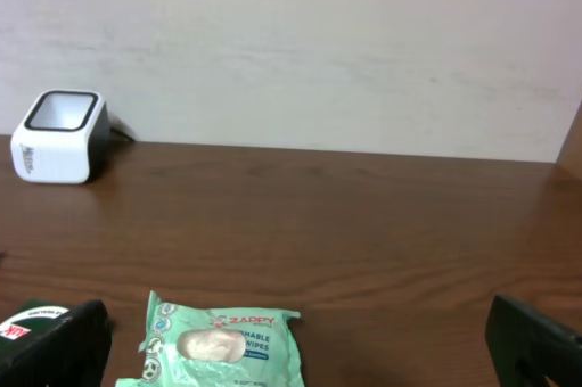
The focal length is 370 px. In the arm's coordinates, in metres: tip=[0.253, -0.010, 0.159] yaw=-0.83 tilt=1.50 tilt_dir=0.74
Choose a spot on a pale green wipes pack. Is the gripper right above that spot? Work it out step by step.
Pale green wipes pack: at (223, 360)
Going straight down, the gripper lands: below the picture
Gap right in the picture ≈ -0.036 m
Gap up in the picture ≈ 0.088 m
Picture right, in the arm's axes = (cos(yaw), sin(yaw)) = (cos(-0.83), sin(-0.83)) = (0.675, -0.738)
Picture up, in the arm's axes = (-sin(yaw), cos(yaw)) = (0.738, 0.675)
Move = gap right × picture right + gap up × picture up = -0.036 × (0.675, -0.738) + 0.088 × (0.738, 0.675) = (0.041, 0.086) m
New position = tip + move = (0.253, -0.010) + (0.041, 0.086) = (0.294, 0.076) m
Length of the move = √(0.041² + 0.086²) = 0.095 m
Lined up (within 0.02 m)? 0.095 ≥ 0.02, so no
